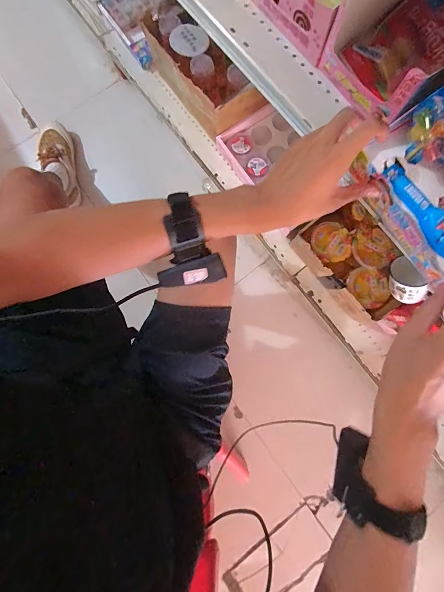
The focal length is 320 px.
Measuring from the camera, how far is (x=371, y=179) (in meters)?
0.337

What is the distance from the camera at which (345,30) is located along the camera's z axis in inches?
13.30

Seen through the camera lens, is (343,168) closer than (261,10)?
Yes

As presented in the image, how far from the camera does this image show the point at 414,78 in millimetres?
281

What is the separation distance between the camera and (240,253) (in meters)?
0.982

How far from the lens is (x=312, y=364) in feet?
3.212

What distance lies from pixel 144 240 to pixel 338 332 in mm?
637

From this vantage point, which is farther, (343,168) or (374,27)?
(374,27)

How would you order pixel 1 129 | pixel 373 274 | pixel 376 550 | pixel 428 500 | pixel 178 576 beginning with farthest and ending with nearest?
pixel 1 129 → pixel 428 500 → pixel 373 274 → pixel 178 576 → pixel 376 550

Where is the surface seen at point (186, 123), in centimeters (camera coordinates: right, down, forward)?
(-9.6, -49.7, 84.5)

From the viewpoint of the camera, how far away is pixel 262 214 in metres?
0.328

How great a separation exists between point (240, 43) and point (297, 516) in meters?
1.110

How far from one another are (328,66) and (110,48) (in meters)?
0.808

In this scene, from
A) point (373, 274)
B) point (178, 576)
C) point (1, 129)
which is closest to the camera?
point (178, 576)

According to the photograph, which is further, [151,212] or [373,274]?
[373,274]

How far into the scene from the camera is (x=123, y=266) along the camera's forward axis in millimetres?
336

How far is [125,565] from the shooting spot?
0.414 metres

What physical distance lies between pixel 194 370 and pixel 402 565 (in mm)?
337

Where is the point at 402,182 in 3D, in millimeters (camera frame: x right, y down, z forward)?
(204, -129, 326)

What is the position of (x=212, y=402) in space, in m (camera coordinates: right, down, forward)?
(-0.009, 0.165, 0.591)

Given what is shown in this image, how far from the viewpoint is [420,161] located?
1.086 feet

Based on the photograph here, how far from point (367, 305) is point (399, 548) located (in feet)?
1.484

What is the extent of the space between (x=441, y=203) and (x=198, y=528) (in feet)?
1.504
